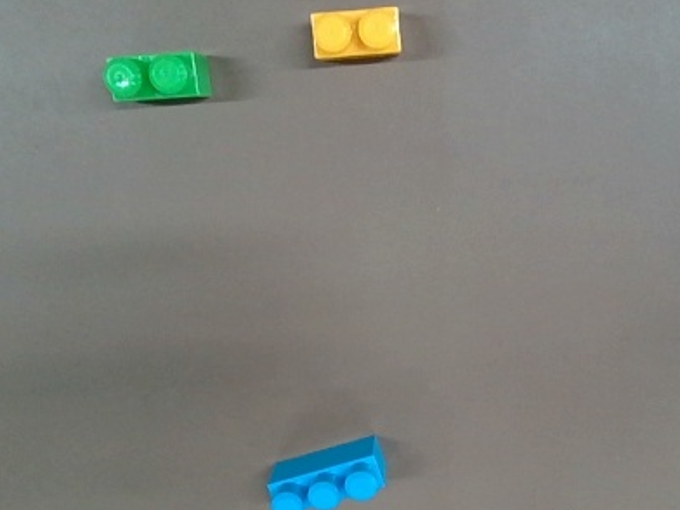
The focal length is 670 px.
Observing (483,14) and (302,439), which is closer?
(483,14)

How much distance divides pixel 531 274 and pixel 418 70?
189 mm

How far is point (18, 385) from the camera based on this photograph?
1.971ft

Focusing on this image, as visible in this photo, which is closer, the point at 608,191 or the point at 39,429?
the point at 608,191

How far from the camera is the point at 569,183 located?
20.84 inches

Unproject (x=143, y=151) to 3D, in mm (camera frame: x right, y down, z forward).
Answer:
(-154, -81, 551)

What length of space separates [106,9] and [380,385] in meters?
0.368

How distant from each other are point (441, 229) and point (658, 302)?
0.195 m

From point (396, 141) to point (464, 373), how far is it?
20.5 cm

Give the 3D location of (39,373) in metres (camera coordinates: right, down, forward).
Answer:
(-0.256, 0.102, 0.597)

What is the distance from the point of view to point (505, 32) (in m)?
0.510

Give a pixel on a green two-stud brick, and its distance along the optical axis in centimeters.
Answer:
(158,77), 49.2 centimeters

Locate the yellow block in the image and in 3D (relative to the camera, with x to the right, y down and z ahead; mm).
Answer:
(354, 35), at (11, -156, 483)

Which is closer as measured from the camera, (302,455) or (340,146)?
(340,146)

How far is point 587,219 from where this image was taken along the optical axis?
534mm

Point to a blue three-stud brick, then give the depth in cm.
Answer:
(326, 477), 55.4 cm

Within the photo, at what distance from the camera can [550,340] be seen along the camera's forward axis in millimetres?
559

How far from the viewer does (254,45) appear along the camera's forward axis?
0.528 meters

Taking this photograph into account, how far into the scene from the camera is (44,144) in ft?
1.820

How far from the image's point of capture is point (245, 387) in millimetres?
588
